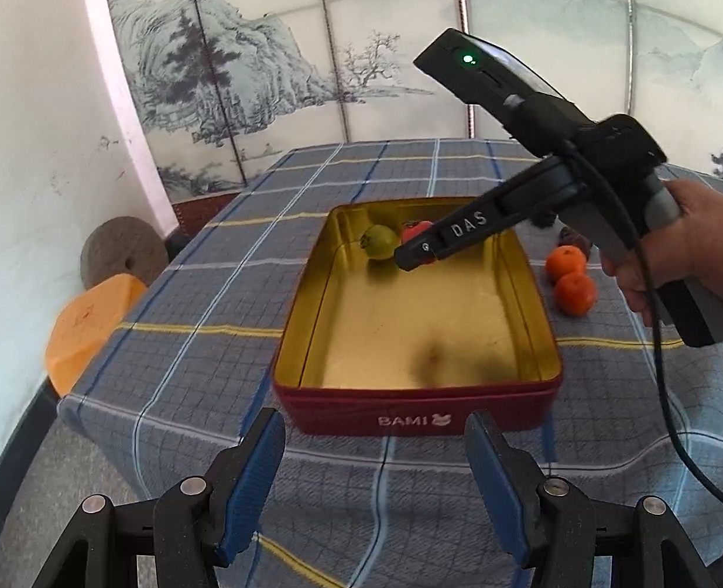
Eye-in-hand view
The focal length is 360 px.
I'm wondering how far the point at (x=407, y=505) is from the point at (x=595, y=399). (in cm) 14.8 cm
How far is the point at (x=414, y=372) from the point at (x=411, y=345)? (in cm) 2.6 cm
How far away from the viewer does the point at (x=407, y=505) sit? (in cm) 17.8 cm
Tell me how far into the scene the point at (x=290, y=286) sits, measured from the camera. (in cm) 36.1 cm
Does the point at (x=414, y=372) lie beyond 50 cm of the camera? No
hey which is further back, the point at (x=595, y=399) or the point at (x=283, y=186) The point at (x=283, y=186)
